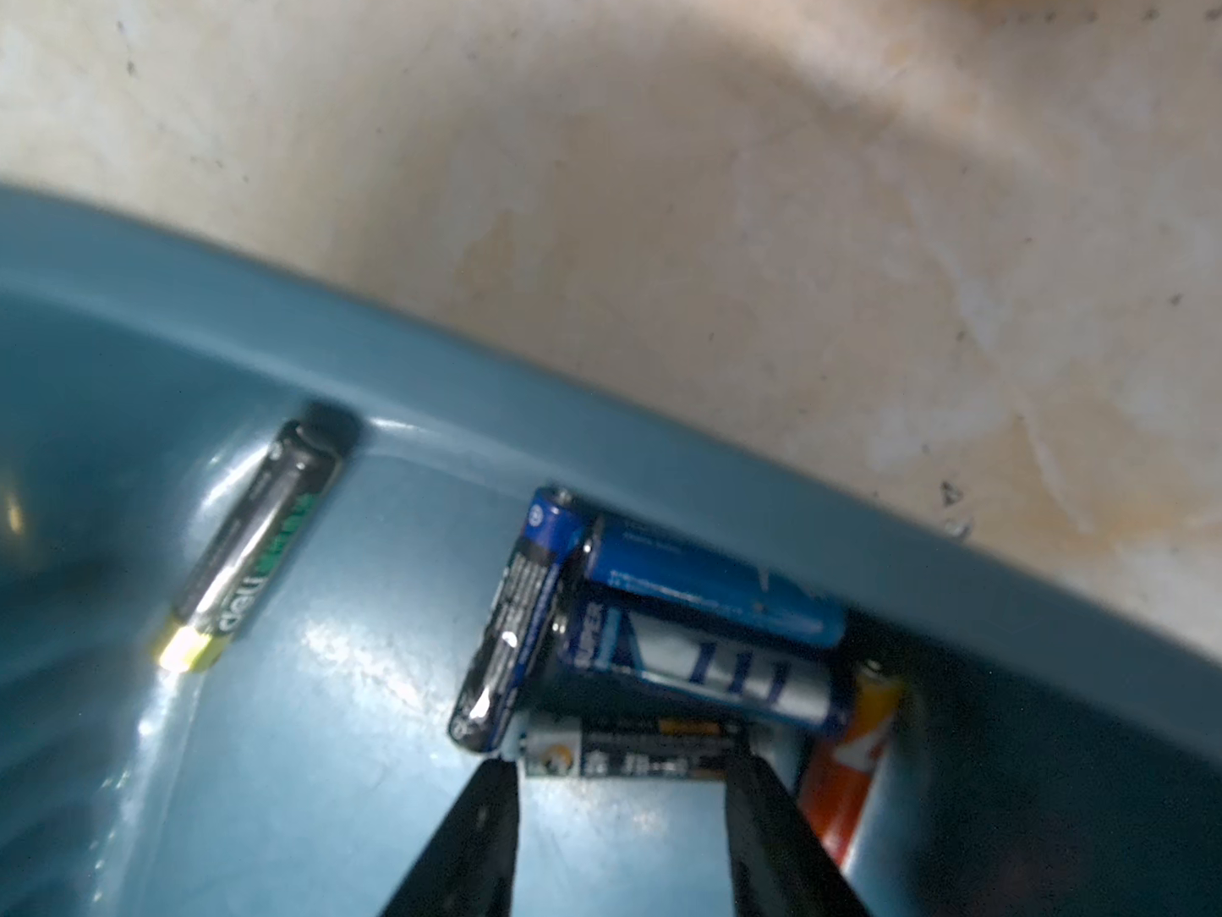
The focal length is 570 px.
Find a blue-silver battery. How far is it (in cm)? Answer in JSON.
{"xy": [649, 564], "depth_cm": 8.9}
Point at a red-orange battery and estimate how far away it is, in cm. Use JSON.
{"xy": [841, 768], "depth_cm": 9.6}
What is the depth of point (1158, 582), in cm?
10.2
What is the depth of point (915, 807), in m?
0.098
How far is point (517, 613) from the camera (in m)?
0.091
